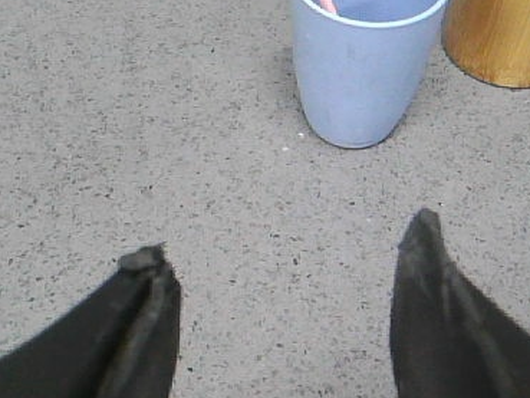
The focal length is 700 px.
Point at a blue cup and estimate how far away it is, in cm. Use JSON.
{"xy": [359, 56], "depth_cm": 32.8}
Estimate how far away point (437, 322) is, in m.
0.099
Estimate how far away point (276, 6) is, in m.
0.483
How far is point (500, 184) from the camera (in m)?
0.390
